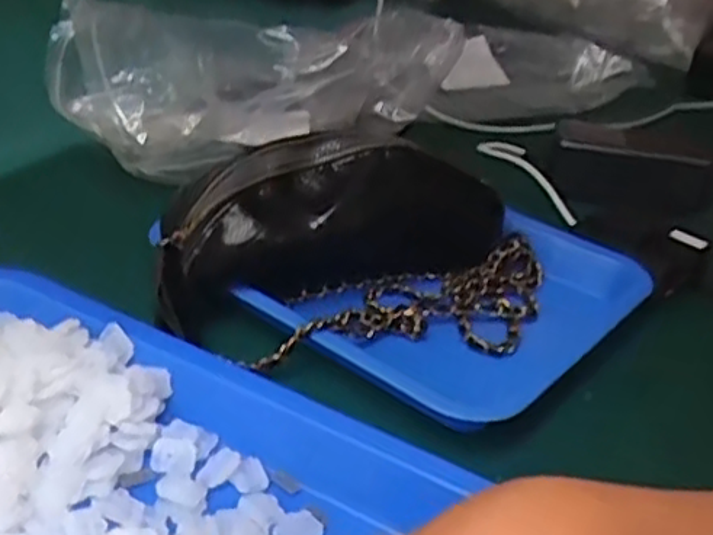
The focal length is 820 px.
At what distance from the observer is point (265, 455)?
1.321 ft

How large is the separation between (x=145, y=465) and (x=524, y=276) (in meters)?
0.301

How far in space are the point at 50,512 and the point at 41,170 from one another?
36.2 cm

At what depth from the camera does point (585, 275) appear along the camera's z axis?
577mm

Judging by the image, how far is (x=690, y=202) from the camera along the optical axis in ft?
2.497

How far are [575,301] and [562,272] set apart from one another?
33 millimetres

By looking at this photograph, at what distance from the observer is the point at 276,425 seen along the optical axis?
0.399m

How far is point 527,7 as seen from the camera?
1285 mm

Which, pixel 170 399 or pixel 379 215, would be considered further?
pixel 379 215

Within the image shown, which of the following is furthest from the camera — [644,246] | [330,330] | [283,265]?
[644,246]

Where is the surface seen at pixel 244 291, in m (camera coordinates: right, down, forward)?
(-0.067, 0.014, 0.491)

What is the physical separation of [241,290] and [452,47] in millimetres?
324

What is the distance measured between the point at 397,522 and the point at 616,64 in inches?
30.08

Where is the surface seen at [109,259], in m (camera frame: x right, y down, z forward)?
(-0.201, -0.006, 0.660)

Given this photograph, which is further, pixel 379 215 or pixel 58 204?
pixel 58 204

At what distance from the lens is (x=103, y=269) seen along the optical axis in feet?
2.172

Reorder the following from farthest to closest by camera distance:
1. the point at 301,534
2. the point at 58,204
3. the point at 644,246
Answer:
1. the point at 58,204
2. the point at 644,246
3. the point at 301,534

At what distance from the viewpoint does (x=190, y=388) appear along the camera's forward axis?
420 mm

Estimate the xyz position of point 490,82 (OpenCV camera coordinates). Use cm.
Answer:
(16.1, -22.3, 99.1)

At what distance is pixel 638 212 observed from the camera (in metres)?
0.764

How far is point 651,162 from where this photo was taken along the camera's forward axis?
2.306 feet

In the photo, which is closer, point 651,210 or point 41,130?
point 41,130

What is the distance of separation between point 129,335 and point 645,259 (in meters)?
0.355
